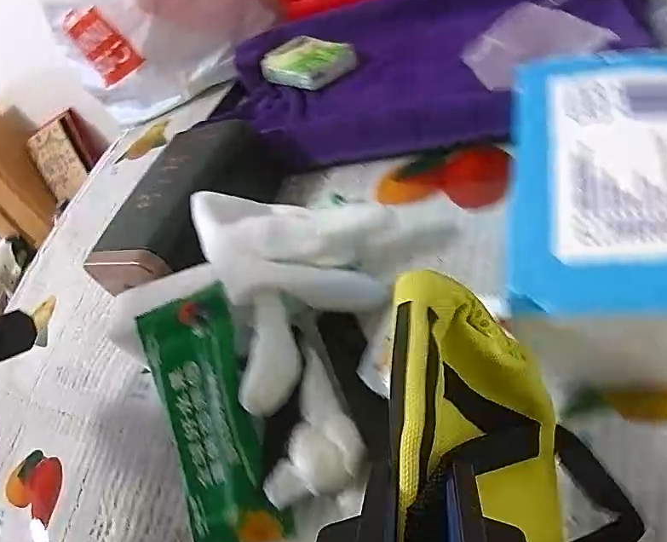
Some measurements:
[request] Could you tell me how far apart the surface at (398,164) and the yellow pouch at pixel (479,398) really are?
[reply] About 22.0 cm.
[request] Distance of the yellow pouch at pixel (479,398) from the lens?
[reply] About 13.3 cm.
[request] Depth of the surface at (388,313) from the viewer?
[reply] About 25.2 cm.
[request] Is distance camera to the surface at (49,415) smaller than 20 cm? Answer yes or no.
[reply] No.
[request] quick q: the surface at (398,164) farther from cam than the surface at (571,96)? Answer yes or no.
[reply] Yes.
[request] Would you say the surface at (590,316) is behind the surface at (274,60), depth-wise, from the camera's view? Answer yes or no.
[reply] No.
